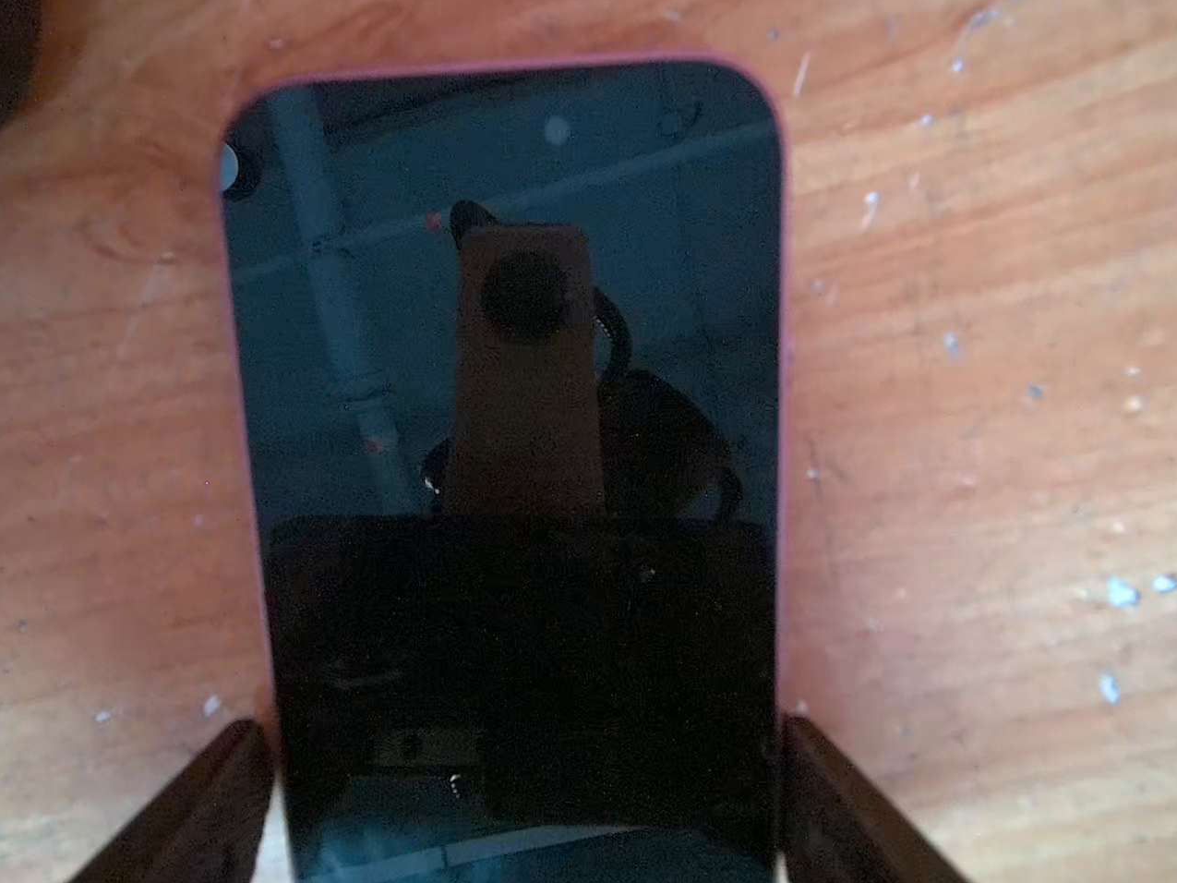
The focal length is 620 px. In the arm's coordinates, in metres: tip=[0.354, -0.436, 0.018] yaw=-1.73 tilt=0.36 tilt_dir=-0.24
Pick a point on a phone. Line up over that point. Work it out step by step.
Phone: pixel (504, 441)
Going straight down, the gripper lands at: (511, 751)
Offset right in the picture ≈ 0.000 m
Offset up in the picture ≈ 0.047 m
Picture right, in the arm's axes = (cos(yaw), sin(yaw)) = (cos(-1.73), sin(-1.73)) = (-0.159, -0.987)
Picture up, in the arm's axes = (-sin(yaw), cos(yaw)) = (0.987, -0.159)
Move = offset right · picture right + offset up · picture up = 0.000 · (-0.159, -0.987) + 0.047 · (0.987, -0.159) = (0.046, -0.007) m
Goal = tip + move = (0.354, -0.436) + (0.046, -0.007) = (0.400, -0.443) m
Distance to move = √(0.046² + (-0.007)²) = 0.047 m
Lined up to begin with (within 0.02 m)? 0.047 ≥ 0.02, so no
